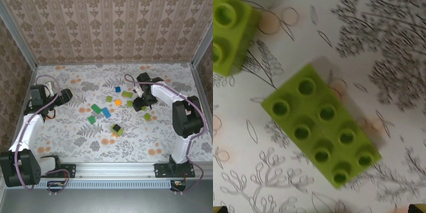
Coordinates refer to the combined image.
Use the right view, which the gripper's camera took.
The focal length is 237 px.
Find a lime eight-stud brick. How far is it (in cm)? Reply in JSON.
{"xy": [321, 127], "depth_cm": 12.0}
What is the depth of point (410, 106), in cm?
12.8
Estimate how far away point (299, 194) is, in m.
0.144
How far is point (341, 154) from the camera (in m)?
0.125
